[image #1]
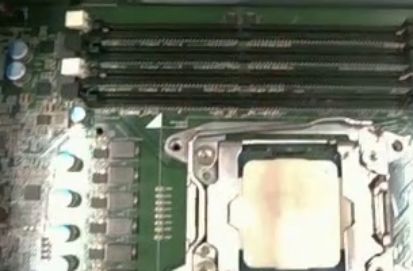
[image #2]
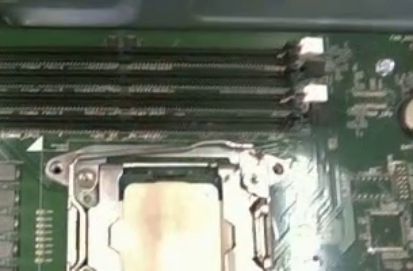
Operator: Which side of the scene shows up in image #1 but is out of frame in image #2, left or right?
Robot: left
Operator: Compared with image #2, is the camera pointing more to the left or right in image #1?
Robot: left
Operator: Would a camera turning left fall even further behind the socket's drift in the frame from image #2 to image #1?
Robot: yes
